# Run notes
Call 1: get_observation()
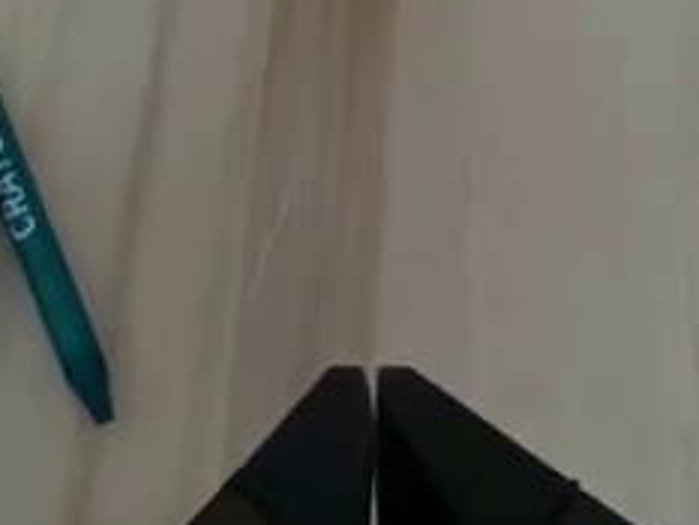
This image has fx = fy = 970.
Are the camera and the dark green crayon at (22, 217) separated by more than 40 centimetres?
no
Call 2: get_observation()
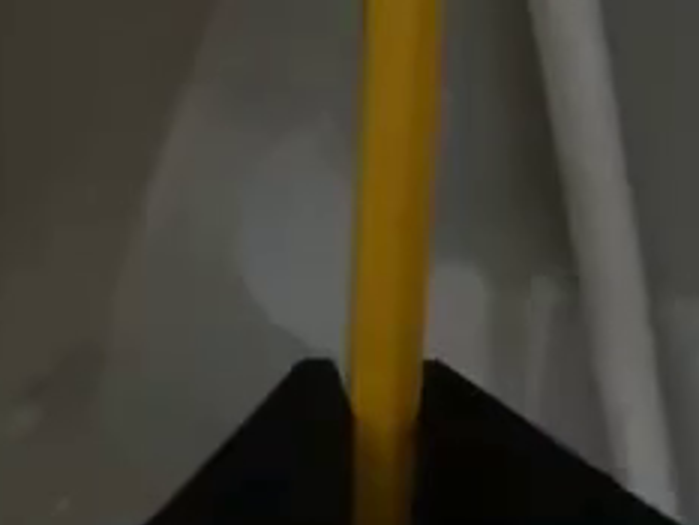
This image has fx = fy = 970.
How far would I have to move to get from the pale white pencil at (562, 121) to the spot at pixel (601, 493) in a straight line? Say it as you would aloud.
five centimetres
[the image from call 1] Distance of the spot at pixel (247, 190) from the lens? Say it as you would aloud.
twenty centimetres
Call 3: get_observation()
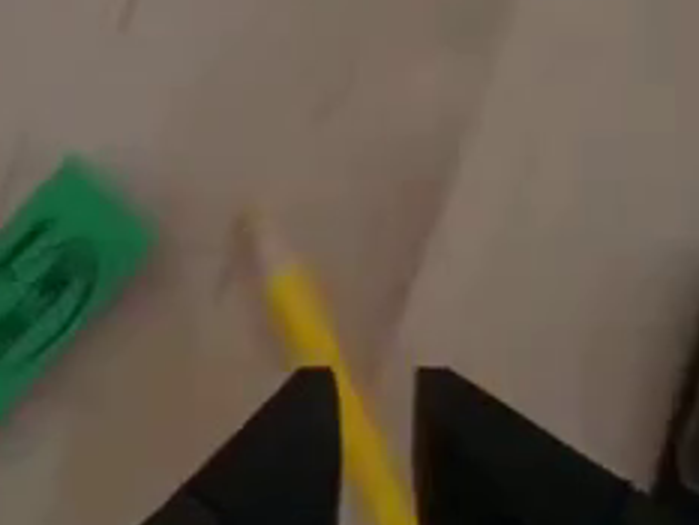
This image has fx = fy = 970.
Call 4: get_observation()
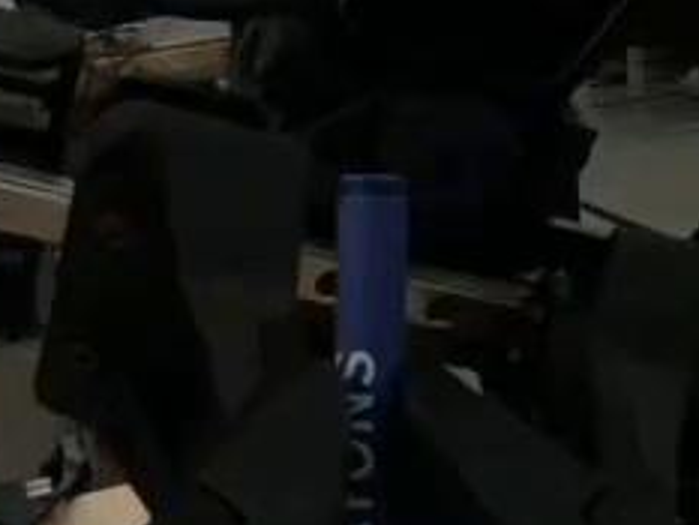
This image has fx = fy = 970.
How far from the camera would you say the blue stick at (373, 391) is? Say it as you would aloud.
ten centimetres
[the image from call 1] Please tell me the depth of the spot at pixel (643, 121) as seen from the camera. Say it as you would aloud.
twenty-three centimetres
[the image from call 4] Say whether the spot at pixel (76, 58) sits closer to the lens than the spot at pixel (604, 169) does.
yes
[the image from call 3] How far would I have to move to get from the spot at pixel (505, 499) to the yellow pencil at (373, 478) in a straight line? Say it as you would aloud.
ten centimetres
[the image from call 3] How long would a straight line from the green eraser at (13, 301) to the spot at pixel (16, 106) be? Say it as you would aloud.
three centimetres
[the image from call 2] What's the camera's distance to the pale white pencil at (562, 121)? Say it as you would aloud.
twelve centimetres
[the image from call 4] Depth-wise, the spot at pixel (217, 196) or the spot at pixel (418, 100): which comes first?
the spot at pixel (217, 196)
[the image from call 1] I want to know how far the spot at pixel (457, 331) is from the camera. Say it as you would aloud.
twenty centimetres
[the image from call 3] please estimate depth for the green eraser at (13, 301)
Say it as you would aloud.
fifteen centimetres
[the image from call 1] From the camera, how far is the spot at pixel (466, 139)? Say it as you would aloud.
twenty-one centimetres
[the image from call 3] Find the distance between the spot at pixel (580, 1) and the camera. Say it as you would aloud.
eighteen centimetres
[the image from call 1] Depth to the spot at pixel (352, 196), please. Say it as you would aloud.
twenty centimetres
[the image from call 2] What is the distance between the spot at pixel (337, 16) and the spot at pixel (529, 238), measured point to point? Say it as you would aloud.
four centimetres
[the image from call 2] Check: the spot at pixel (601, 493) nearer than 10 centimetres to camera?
yes
